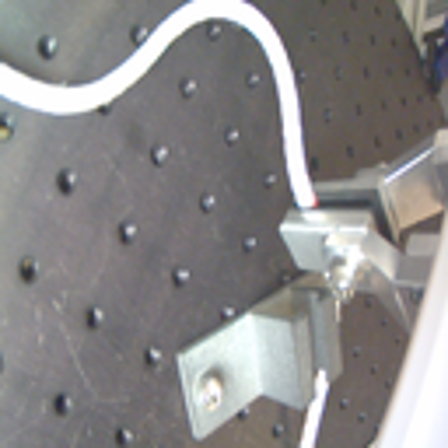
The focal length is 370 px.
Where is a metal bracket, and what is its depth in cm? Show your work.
Pixel: (274, 351)
Endpoints: (187, 409), (339, 322)
Size in pixels = sqrt((339 - 187)^2 + (409 - 322)^2) = 175 px
Real size: about 6.7 cm
Distance = focal length * real size / size in pixels = 370 * 6.7 / 175 = 14.2 cm
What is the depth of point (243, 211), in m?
0.151
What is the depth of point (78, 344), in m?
0.109
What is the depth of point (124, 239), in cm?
12.0
